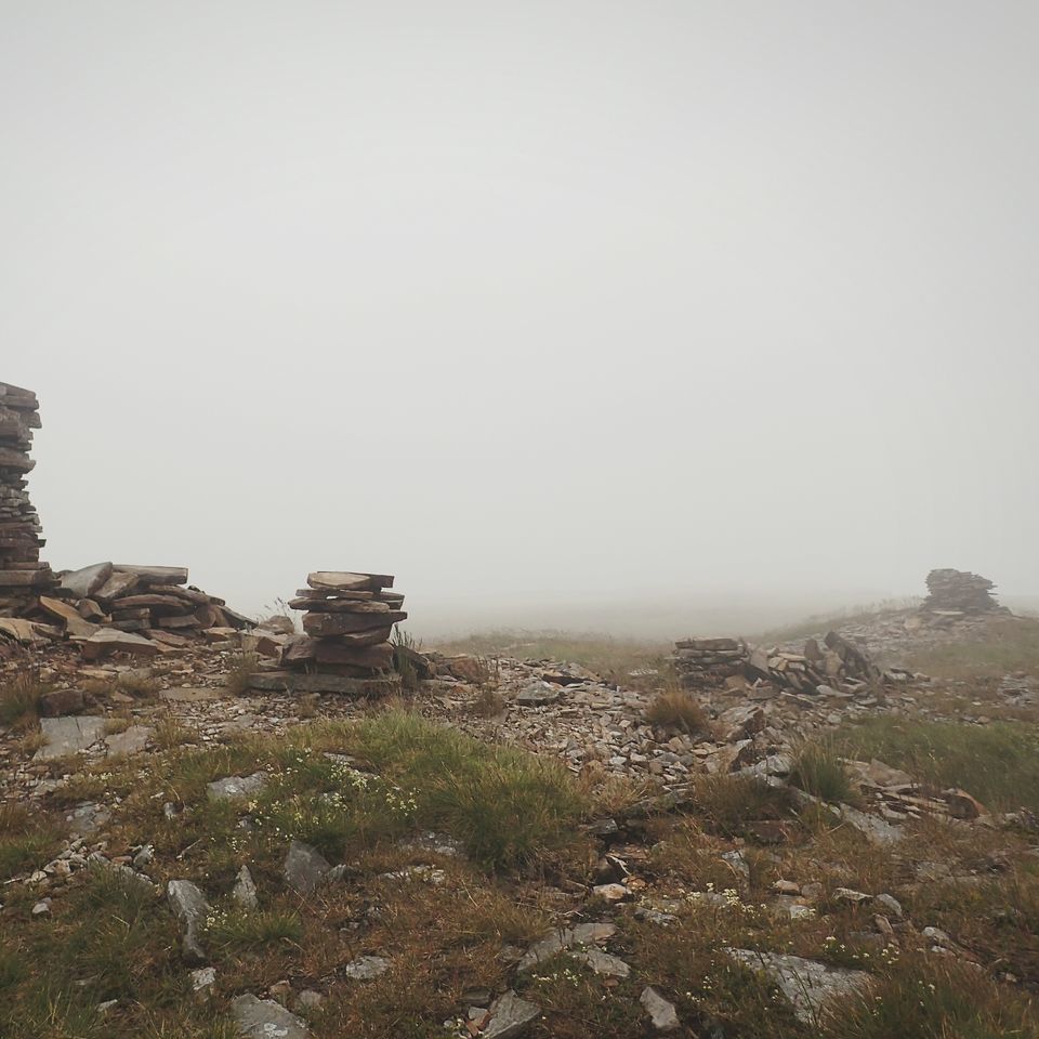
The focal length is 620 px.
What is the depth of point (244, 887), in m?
5.07
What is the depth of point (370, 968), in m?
4.37
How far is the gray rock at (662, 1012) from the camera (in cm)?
380.3
